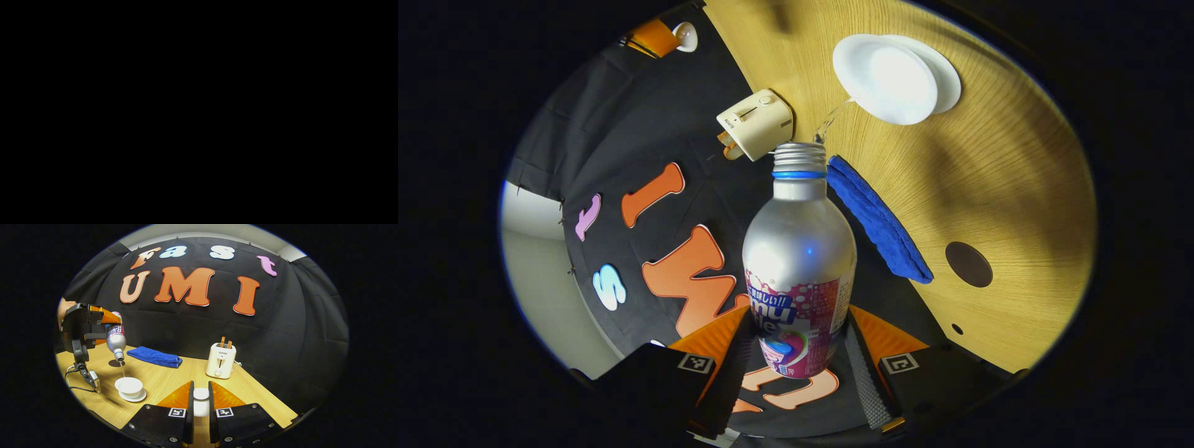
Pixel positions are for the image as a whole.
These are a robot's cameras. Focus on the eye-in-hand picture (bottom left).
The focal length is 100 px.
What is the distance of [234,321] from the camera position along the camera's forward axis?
57.0cm

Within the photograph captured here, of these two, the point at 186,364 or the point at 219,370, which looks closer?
the point at 219,370

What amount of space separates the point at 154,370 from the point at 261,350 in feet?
2.166

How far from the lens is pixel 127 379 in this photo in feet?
0.672

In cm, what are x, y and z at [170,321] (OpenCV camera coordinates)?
(-18.3, -11.7, 59.4)

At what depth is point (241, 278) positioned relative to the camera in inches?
19.29

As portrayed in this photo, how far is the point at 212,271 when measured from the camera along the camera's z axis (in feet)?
1.616

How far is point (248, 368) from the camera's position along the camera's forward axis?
62.7 cm

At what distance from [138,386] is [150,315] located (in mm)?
522

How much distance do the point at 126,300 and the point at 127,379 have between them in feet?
2.176

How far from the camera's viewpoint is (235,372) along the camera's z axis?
0.501 m

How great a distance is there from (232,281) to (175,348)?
62.0 cm

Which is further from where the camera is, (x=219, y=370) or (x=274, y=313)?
(x=274, y=313)

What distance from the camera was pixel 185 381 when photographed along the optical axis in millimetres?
377

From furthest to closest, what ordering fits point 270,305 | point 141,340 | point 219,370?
1. point 141,340
2. point 270,305
3. point 219,370

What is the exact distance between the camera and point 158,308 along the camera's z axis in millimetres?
570

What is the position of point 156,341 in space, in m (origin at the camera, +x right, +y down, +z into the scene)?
(-0.297, 0.022, 0.630)
